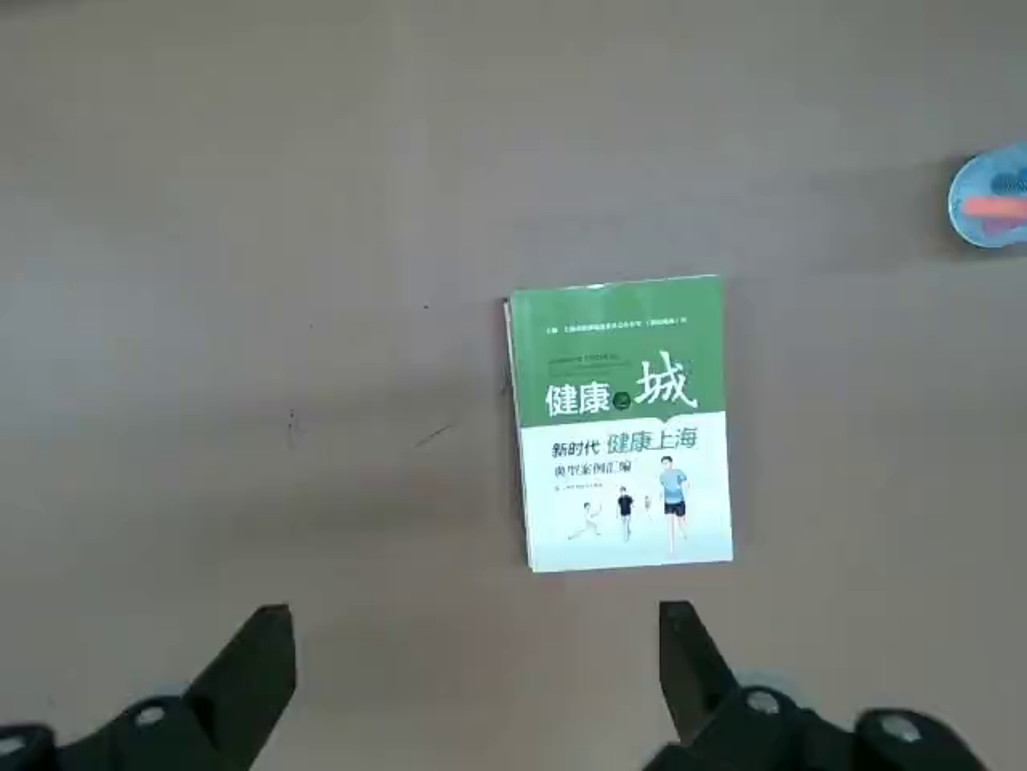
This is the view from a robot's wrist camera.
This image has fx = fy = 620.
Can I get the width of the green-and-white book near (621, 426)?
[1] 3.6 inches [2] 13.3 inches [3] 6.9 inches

[3]

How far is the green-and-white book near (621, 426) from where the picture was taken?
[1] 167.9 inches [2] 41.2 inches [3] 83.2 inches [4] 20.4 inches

[4]

